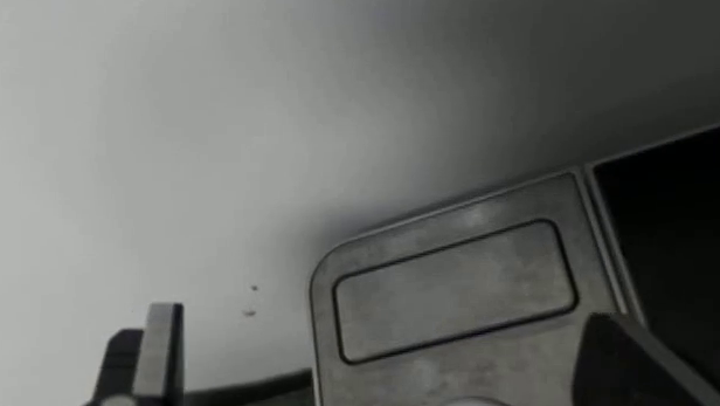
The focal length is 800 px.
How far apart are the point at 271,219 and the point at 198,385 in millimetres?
127

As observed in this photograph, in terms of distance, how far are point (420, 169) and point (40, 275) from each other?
0.129 m

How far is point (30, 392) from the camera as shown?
0.328 metres

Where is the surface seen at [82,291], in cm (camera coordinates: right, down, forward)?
(-9.6, 3.1, 26.7)

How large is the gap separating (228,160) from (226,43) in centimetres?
4.2

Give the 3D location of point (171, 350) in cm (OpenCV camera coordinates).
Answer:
(-3.3, 2.6, 13.8)

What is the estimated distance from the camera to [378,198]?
0.245m

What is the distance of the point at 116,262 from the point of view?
0.255 meters

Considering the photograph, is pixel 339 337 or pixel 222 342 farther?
pixel 222 342

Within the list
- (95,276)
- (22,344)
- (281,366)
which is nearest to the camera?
(95,276)

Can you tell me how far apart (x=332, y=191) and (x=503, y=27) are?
6.8 cm

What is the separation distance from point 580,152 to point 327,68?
81mm

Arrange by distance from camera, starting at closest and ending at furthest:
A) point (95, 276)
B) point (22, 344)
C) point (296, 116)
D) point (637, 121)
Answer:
point (296, 116)
point (637, 121)
point (95, 276)
point (22, 344)

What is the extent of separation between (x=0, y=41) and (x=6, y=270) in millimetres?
102

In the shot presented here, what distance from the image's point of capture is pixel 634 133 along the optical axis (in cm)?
23.6

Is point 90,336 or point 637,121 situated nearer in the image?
point 637,121

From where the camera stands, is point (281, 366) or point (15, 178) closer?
point (15, 178)

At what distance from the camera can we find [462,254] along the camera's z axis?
0.220 meters

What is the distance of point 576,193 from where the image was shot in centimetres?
21.8

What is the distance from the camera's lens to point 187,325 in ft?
0.967

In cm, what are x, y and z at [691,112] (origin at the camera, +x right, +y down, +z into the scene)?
(8.4, -2.3, 23.3)

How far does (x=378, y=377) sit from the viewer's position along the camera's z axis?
0.687ft

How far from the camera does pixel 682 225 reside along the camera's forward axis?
206mm
